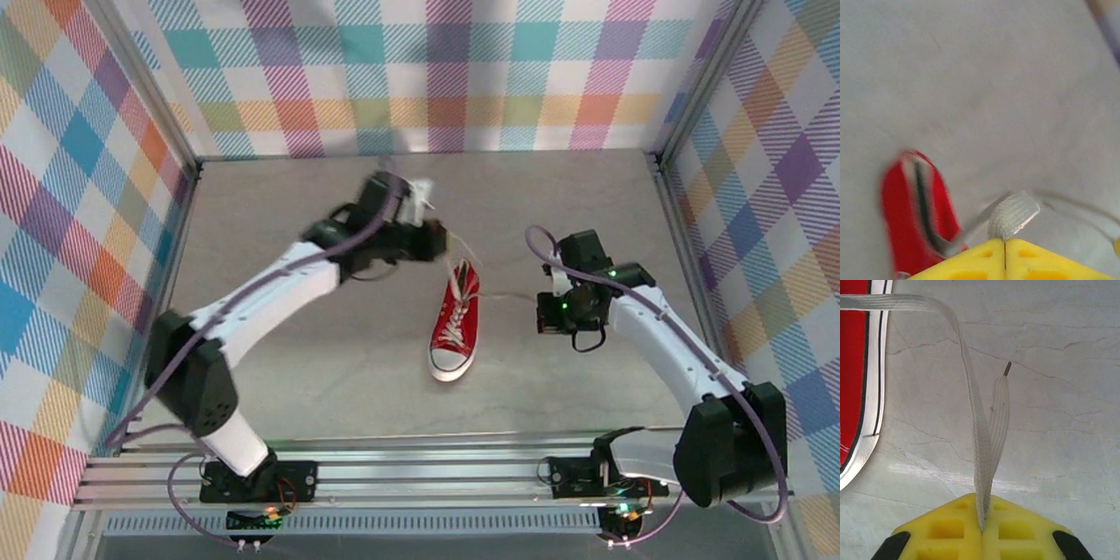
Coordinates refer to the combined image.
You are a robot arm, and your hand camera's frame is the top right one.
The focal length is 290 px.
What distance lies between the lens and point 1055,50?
1.565 ft

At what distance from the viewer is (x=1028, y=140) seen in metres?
0.393

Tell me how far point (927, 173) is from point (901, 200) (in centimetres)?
3.1

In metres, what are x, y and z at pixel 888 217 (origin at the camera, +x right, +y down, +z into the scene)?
(-0.078, 0.066, 0.248)

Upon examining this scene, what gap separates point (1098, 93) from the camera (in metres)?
0.496

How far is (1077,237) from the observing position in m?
0.381

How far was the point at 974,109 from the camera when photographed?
1.208 ft

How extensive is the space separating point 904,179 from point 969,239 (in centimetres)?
11.9

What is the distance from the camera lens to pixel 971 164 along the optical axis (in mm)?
342

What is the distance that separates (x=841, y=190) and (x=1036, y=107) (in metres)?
0.275

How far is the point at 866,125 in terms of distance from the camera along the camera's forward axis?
30.3 cm

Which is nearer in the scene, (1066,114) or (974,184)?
(974,184)

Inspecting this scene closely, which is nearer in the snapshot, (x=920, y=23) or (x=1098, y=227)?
(x=920, y=23)

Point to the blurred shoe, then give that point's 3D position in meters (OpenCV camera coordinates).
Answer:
(917, 211), at (-0.051, 0.060, 0.239)

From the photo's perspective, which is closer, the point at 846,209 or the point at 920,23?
the point at 846,209

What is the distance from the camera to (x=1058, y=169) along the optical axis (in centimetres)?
40.1

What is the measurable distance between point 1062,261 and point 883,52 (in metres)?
0.324

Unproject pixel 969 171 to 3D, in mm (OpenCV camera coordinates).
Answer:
(-11, 38, 339)

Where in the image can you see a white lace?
[1012,215]
